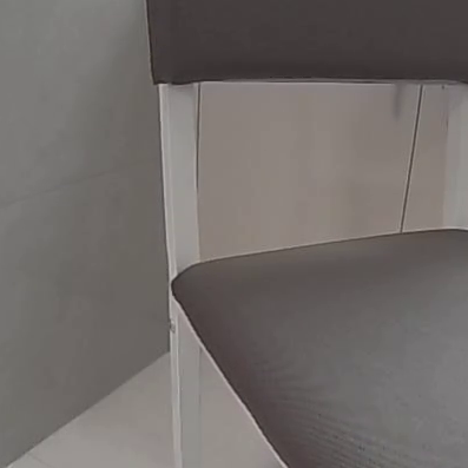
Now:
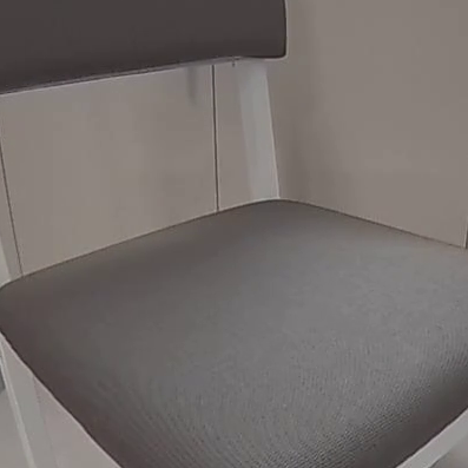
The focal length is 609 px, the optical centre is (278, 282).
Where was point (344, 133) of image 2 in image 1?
out of view
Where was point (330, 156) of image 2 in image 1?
out of view
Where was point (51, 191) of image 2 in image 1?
[239, 181]
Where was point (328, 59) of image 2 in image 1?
out of view
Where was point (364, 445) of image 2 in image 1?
out of view
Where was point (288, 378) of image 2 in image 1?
out of view
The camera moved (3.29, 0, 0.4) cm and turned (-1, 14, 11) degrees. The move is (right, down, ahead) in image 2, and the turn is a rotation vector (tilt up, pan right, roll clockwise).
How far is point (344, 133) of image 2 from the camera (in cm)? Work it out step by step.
Same point in image 1: out of view, so can't triangulate
Depth by eye ≈ 84.2 cm
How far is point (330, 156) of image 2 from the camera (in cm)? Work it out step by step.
Same point in image 1: out of view, so can't triangulate
Depth by eye ≈ 86.0 cm
